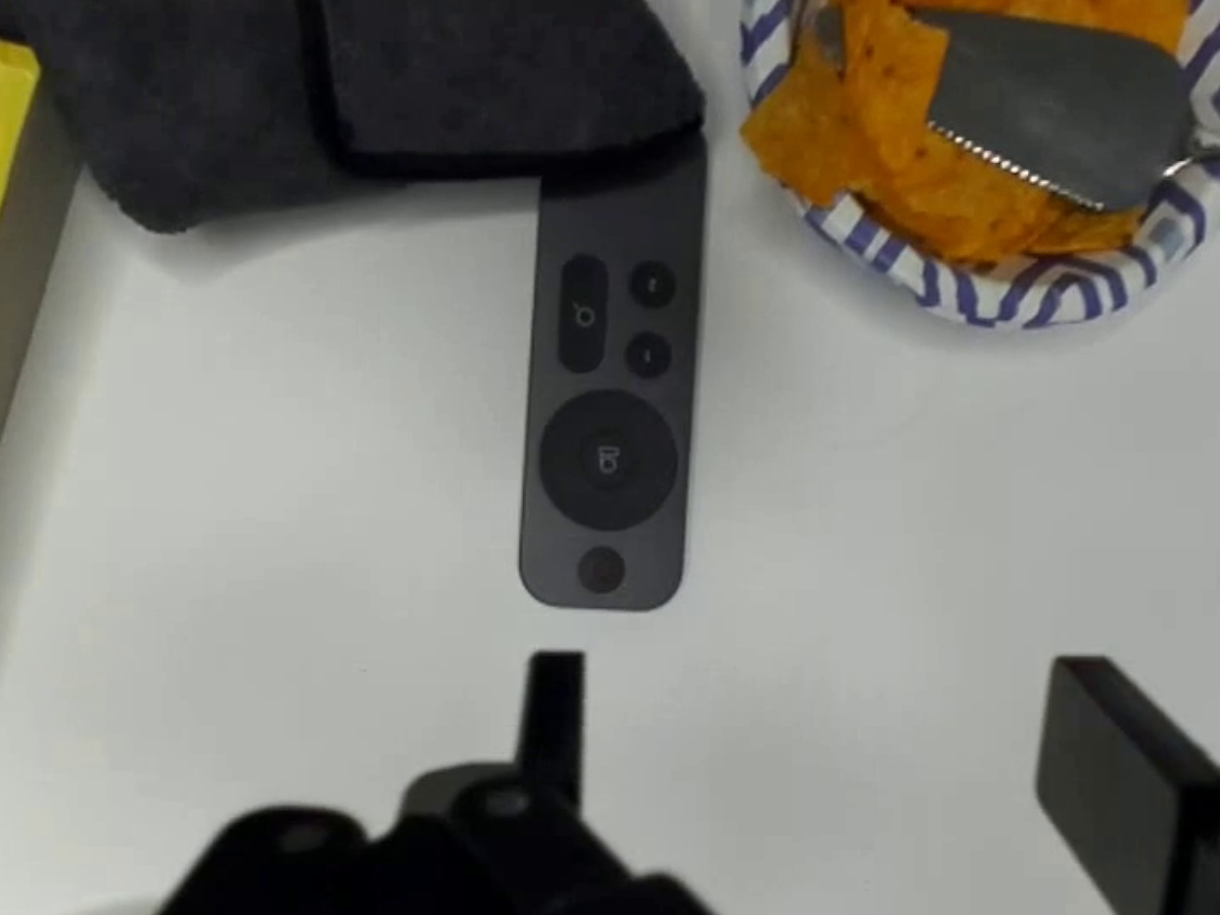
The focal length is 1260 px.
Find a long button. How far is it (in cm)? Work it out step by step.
Location: (583, 290)
Edges: (582, 372), (586, 256)
Apparent span = √((586 − 582)² + (372 − 256)²) = 116 px
True span ≈ 3.2 cm
Distance = focal length × true span ÷ apparent span = 1260 × 3.2 ÷ 116 = 34.8 cm
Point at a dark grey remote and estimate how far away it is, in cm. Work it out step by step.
Location: (629, 218)
Edges: (532, 364), (695, 374)
Apparent span = √((695 − 532)² + (374 − 364)²) = 163 px
True span ≈ 4.5 cm
Distance = focal length × true span ÷ apparent span = 1260 × 4.5 ÷ 163 = 34.8 cm
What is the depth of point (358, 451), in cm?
34.1
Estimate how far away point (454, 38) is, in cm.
30.4
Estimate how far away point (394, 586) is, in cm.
34.4
